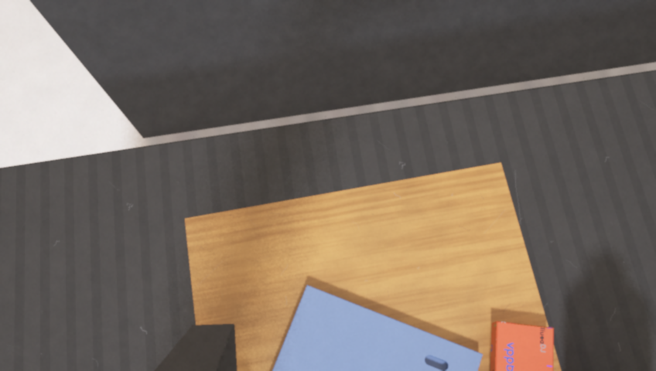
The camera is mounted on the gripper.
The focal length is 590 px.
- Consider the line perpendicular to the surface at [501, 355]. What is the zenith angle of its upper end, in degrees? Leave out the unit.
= 0
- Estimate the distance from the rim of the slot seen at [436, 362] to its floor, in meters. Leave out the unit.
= 0.008
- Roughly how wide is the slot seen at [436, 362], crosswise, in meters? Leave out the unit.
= 0.008
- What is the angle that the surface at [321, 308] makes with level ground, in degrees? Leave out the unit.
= 0
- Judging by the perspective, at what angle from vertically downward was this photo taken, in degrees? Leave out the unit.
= 18
